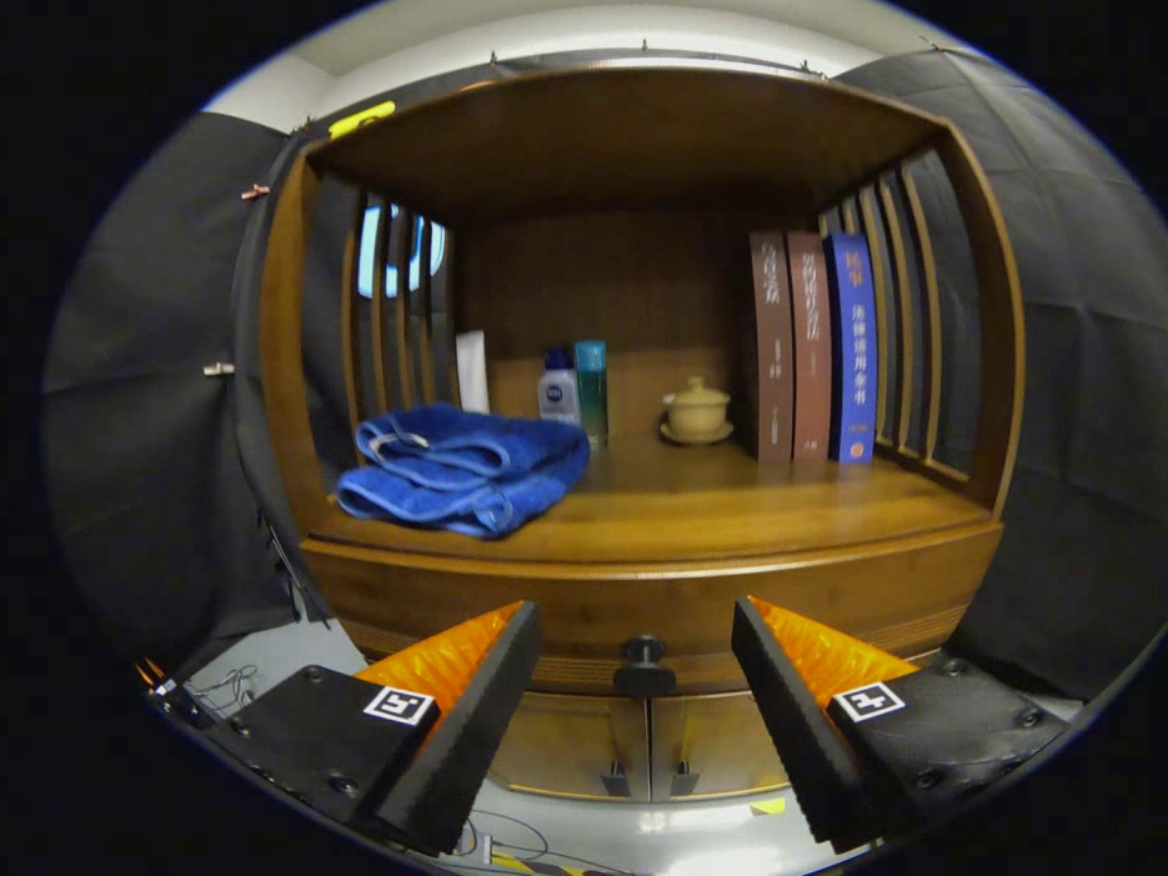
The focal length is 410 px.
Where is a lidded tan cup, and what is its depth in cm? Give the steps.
Pixel: (698, 411)
Edge pixels: (663, 411), (726, 411)
Size in pixels = 726 - 663 = 63 px
True size ≈ 7.3 cm
Depth = focal length × true size / size in pixels = 410 × 7.3 / 63 = 47.5 cm
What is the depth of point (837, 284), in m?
0.342
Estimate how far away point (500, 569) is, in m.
0.227
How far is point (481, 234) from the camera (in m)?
0.504
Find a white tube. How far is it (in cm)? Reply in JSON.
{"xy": [472, 370], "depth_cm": 48.0}
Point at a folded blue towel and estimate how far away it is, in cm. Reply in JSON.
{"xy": [459, 469], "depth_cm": 28.9}
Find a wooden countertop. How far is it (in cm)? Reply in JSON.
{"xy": [728, 500], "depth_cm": 31.3}
